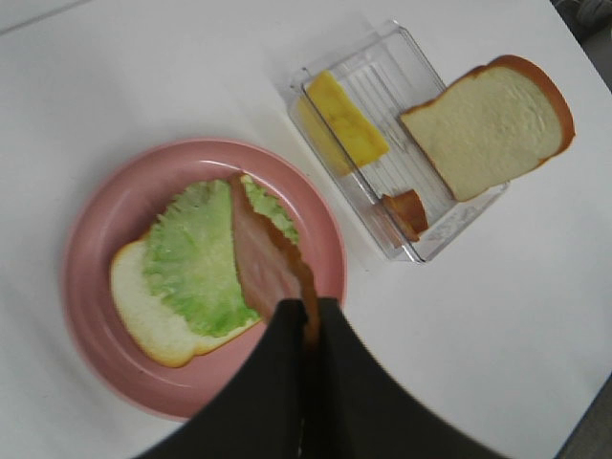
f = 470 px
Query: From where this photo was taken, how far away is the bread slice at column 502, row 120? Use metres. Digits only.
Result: 0.393
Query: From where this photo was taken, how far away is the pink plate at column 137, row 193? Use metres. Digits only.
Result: 0.360
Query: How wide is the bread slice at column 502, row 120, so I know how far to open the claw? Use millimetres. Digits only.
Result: 132
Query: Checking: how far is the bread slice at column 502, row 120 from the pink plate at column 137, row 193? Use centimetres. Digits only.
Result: 29.9
